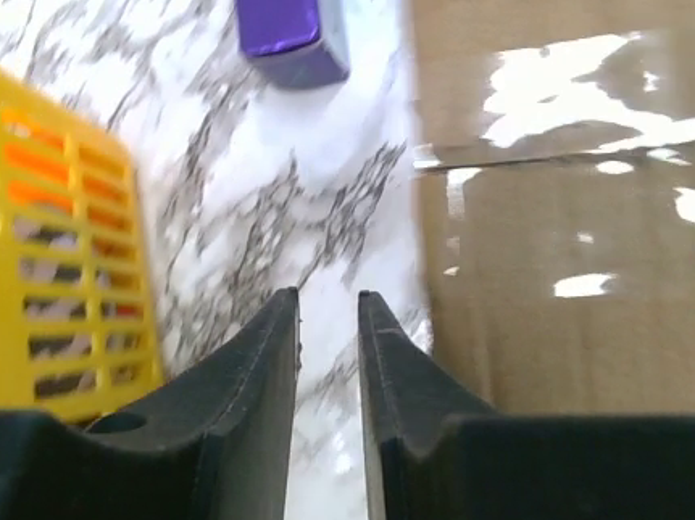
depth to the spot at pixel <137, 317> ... 31.2 centimeters
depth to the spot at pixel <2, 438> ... 3.4 centimeters
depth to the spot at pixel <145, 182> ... 34.2 centimeters
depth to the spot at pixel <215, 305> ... 32.9 centimeters
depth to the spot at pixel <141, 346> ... 30.9 centimeters
